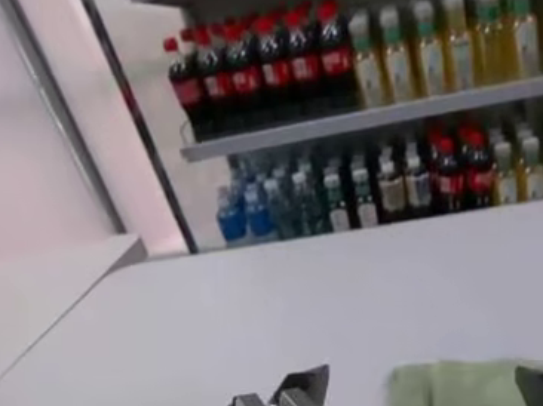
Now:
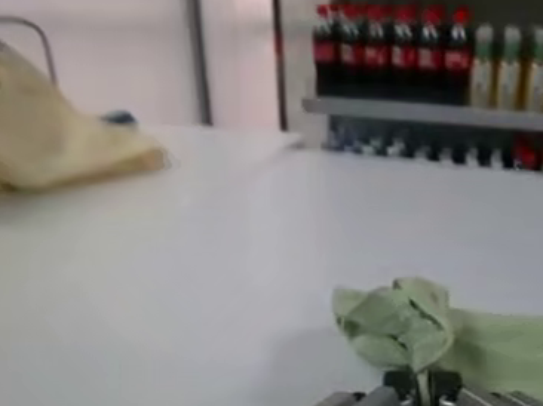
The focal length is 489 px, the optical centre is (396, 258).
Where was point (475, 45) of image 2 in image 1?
[352, 39]
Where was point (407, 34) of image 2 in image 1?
[273, 47]
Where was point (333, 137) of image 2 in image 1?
[234, 176]
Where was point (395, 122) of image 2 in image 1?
[293, 144]
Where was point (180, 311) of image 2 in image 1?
out of view
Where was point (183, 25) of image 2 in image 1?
[37, 96]
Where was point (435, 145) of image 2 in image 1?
[346, 155]
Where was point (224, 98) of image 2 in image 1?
[113, 160]
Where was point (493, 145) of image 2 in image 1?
[406, 139]
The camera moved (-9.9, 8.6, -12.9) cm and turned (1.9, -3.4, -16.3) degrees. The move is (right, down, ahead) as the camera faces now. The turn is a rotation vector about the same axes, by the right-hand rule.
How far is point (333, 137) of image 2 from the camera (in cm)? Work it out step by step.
Match in image 1: (234, 176)
Lens distortion: small
Corrected for the turn = (234, 176) rotated by (-1.9, 3.4, 16.3) degrees = (293, 156)
Shift in x = 293 - 333 = -40 px
Pixels from centre = 293 - 396 = -103 px
Depth = (focal length * move right - pixels from centre * move ahead) / shift = (489 * (-9.9) - (-103) * (-12.9)) / (-40) = (-4841.1 - 1328.7) / (-40) = -6169.8 / (-40) = 154.2 cm
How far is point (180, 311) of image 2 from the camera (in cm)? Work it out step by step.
Match in image 1: out of view, so can't triangulate
Depth ~ 29.4 cm
